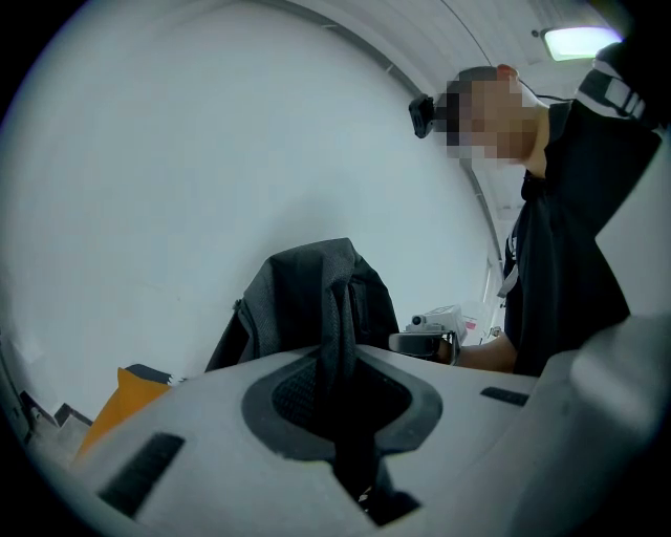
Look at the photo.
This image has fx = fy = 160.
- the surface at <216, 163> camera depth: 14 inches
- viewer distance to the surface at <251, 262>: 17 inches
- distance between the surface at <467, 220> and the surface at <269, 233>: 69 inches
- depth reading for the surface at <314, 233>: 21 inches
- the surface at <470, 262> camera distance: 55 inches
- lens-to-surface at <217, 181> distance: 14 inches
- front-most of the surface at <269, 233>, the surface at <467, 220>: the surface at <269, 233>
